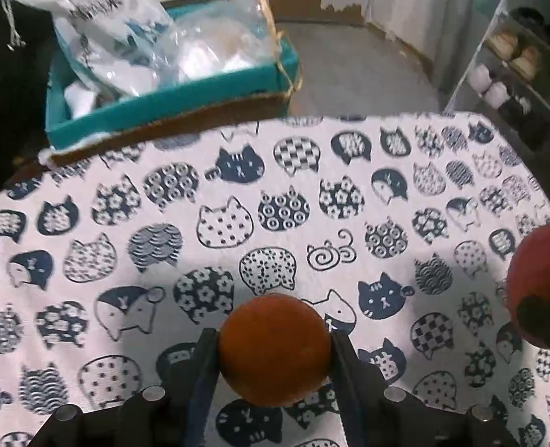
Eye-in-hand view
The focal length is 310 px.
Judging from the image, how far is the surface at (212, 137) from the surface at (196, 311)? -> About 14 cm, straight-line.
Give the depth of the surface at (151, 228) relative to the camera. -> About 21 cm.
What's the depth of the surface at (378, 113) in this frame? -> I'd say 96 cm.
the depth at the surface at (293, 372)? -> Looks like 9 cm.
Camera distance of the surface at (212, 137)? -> Approximately 24 cm.
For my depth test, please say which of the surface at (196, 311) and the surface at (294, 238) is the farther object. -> It's the surface at (294, 238).
